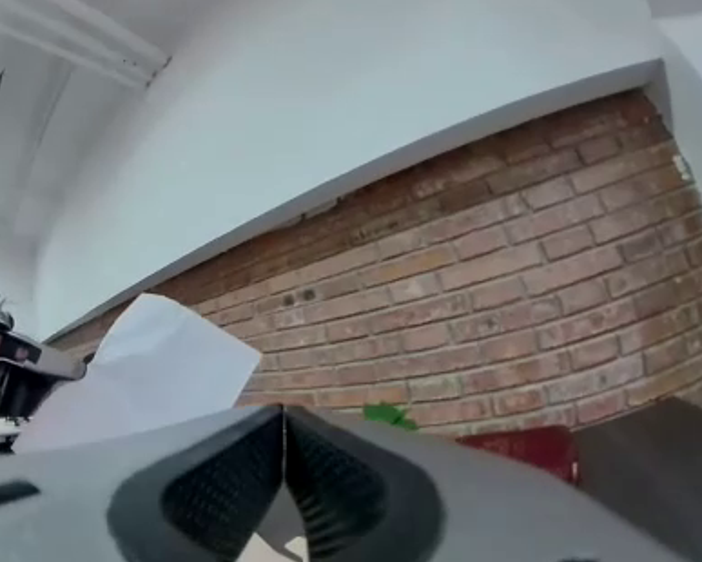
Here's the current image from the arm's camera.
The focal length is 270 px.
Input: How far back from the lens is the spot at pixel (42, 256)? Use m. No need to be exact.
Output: 2.19 metres.
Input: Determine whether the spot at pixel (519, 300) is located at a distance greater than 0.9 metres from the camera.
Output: No.
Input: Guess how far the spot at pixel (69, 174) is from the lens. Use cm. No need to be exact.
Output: 188 centimetres.
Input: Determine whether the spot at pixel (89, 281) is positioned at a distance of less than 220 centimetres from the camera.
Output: Yes.
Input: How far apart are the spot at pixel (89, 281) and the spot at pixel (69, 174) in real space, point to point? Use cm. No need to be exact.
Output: 190 centimetres.
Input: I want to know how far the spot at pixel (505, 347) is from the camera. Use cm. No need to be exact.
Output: 59 centimetres.
